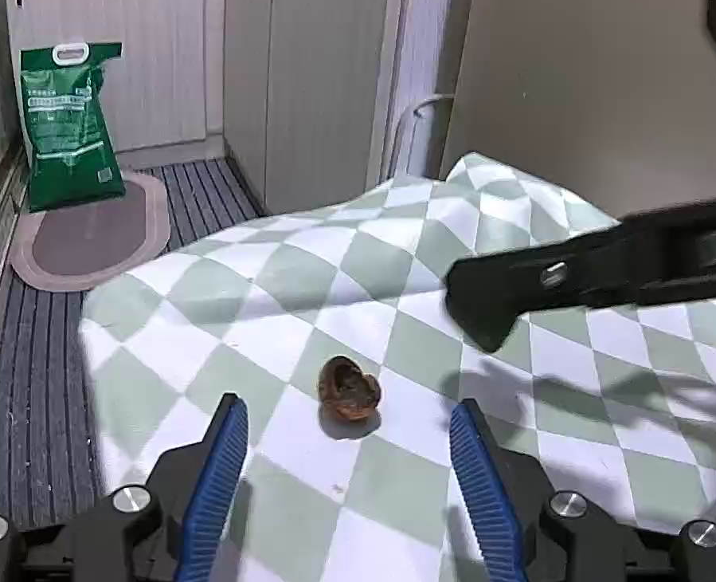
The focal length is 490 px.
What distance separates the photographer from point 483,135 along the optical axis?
0.486m

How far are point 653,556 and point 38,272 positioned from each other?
106.0 cm

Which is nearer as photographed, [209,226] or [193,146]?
[209,226]

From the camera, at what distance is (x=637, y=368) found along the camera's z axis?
18.3 cm

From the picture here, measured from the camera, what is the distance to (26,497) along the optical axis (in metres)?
0.499

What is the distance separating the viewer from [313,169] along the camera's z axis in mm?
744

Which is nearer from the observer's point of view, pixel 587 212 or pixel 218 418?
pixel 218 418

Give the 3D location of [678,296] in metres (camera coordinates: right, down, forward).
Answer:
(0.056, 0.001, 0.072)

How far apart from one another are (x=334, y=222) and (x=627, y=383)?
0.156 meters

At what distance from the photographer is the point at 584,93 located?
35.4 centimetres

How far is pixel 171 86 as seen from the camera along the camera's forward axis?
1171 mm

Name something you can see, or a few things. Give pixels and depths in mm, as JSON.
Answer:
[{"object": "oval mat", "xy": [91, 235], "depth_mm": 977}, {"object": "grey fridge", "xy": [589, 34], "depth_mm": 326}, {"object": "green sack", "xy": [69, 123], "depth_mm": 1000}, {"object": "green-and-white checked tablecloth", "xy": [318, 281], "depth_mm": 200}, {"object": "brown nut shell", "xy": [348, 387], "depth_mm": 152}]

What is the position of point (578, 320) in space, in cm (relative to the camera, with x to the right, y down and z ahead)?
(10.0, 1.3, 20.7)

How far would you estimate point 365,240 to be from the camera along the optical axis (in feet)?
0.725

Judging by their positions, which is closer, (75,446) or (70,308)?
(75,446)

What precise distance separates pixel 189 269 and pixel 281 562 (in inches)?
4.92

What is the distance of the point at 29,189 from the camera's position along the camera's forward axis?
41.66 inches

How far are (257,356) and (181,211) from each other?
103.1cm
